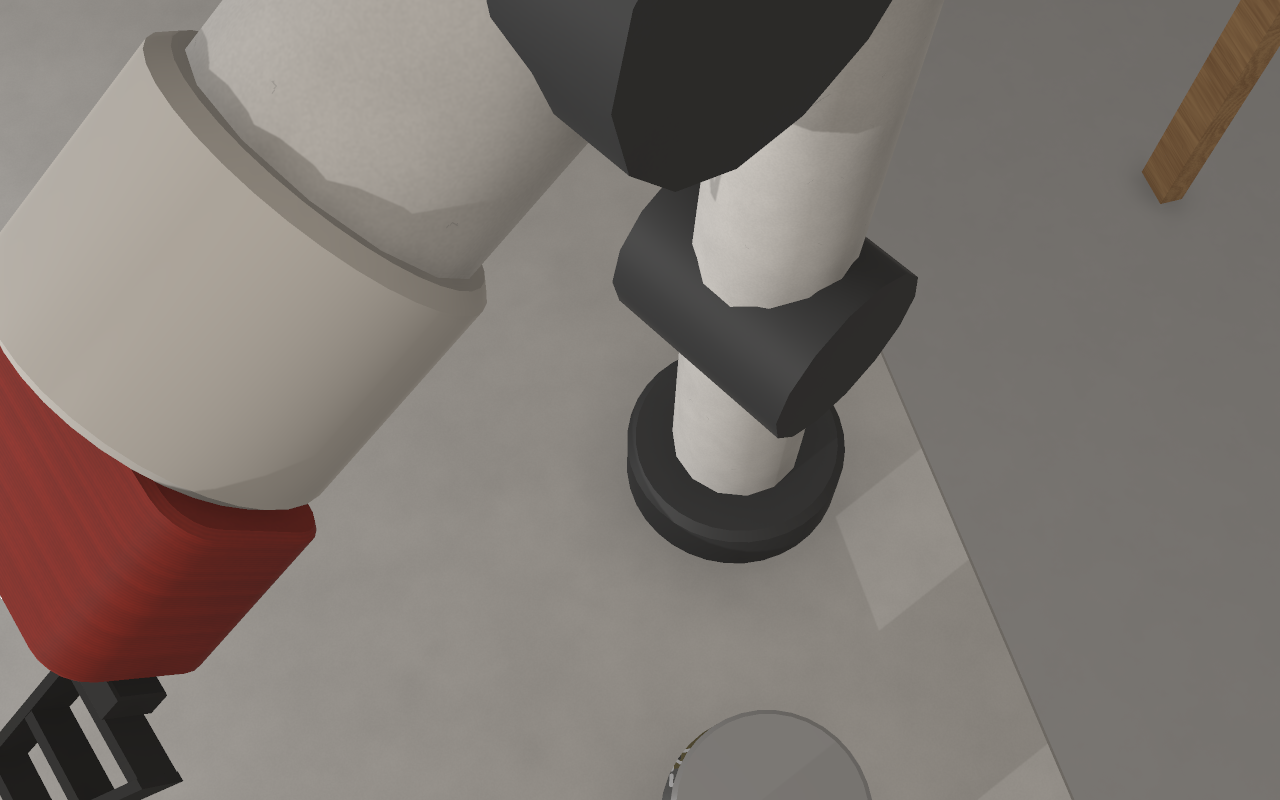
Determine whether the spot at (x=700, y=527) is positioned farther from the camera than the spot at (x=277, y=44). Reply YES or NO.
YES
Determine whether the spot at (x=887, y=565) is positioned farther from the camera than the spot at (x=192, y=231). Reply YES or NO.
YES
Determine whether the spot at (x=355, y=501) is positioned farther from the camera than the spot at (x=366, y=399). Reply YES or NO.
YES
how far away is the spot at (x=800, y=795) from the camera in this shot
I need it in centimeters.
45.4
Between the spot at (x=887, y=565) and the spot at (x=700, y=527), what's the distance? I need it in centimeters.
9.7
